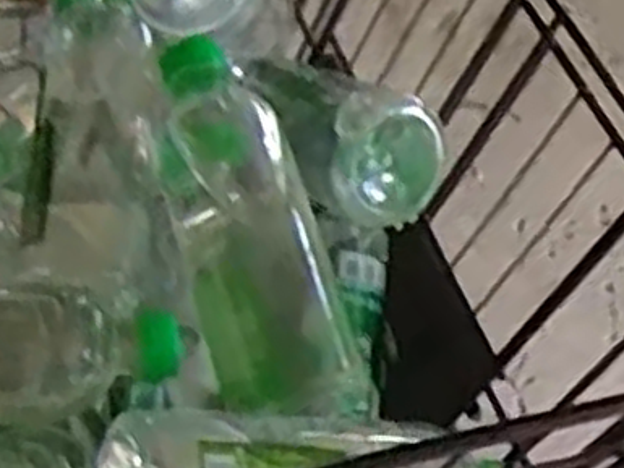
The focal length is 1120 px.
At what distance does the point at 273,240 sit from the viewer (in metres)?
0.537

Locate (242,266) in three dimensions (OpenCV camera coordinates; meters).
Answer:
(-0.034, 0.016, 0.554)

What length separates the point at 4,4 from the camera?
0.574 metres

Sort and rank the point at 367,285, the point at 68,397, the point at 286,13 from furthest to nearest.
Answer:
the point at 286,13 > the point at 367,285 > the point at 68,397

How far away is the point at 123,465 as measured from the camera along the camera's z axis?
1.456ft

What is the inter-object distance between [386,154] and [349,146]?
22mm

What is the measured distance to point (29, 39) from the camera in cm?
60.4

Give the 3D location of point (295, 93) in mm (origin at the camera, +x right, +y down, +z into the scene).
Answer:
(-9, -75, 600)

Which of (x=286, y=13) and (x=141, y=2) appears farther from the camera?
(x=286, y=13)

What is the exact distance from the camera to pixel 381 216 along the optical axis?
21.88 inches

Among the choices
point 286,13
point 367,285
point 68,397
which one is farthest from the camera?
point 286,13

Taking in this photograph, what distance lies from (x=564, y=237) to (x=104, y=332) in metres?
1.160

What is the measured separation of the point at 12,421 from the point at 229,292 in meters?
0.118

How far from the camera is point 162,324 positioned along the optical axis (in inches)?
20.11

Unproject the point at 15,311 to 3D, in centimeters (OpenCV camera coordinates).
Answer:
(-13.9, 3.6, 51.8)

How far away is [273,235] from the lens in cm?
53.6

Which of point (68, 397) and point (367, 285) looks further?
point (367, 285)

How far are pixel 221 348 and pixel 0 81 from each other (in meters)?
0.190

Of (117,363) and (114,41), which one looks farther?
(114,41)

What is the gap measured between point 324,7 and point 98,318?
0.250m

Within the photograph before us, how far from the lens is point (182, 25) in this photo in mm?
556

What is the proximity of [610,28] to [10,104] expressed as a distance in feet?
4.399

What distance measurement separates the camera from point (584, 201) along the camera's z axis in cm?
154.9
